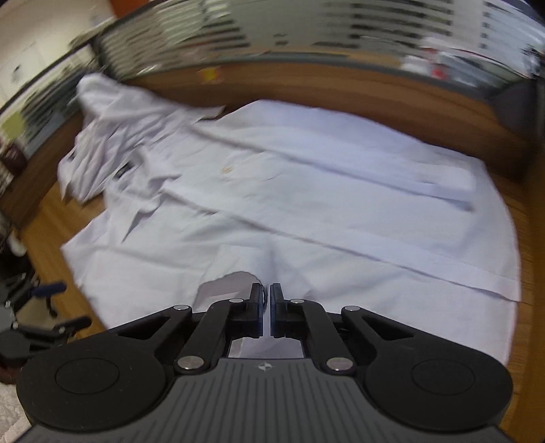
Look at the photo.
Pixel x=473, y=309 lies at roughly 23.4 cm from the camera.
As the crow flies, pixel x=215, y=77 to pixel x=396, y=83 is 40.5 cm.
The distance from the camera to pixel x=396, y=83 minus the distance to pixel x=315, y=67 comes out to -5.6 cm.
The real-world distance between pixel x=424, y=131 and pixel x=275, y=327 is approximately 46.1 cm.
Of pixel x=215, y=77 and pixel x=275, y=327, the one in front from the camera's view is pixel x=275, y=327.
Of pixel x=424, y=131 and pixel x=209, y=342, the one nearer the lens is pixel x=209, y=342.
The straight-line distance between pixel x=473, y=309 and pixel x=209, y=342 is 32.8 cm.
